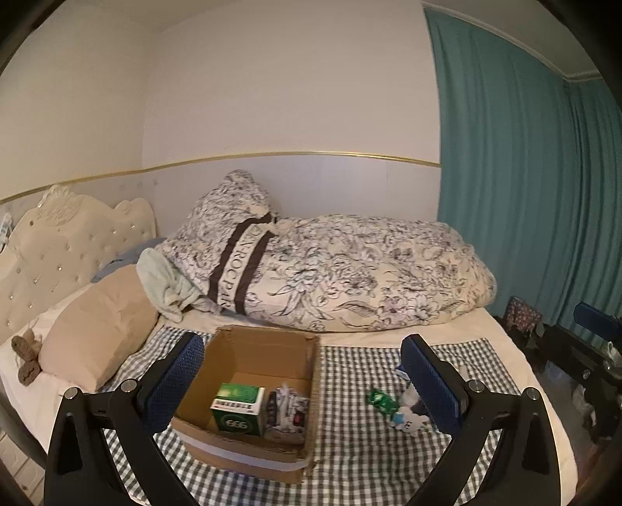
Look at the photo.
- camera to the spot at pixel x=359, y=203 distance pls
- About 1318 mm.
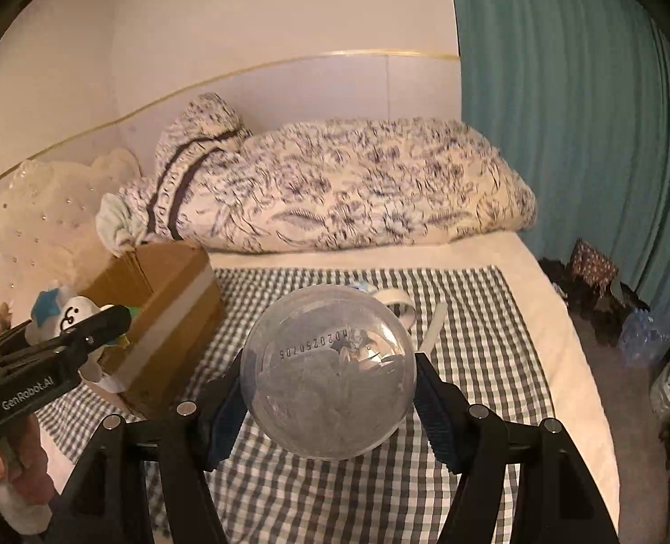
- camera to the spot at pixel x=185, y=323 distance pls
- About 372 mm.
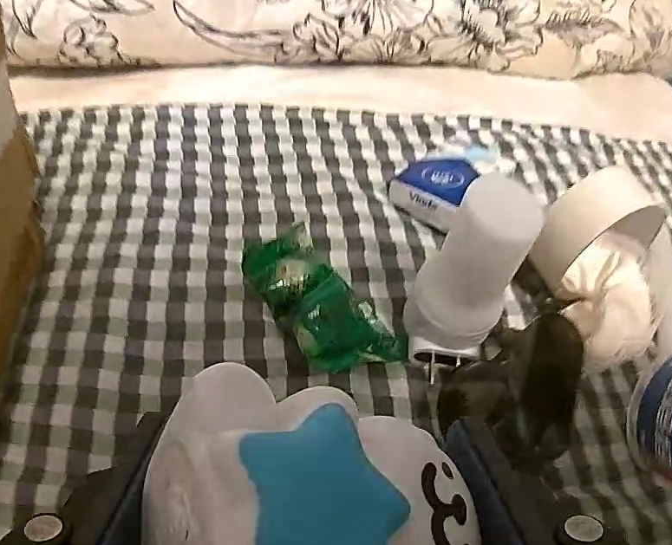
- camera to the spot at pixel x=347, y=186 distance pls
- About 328 mm.
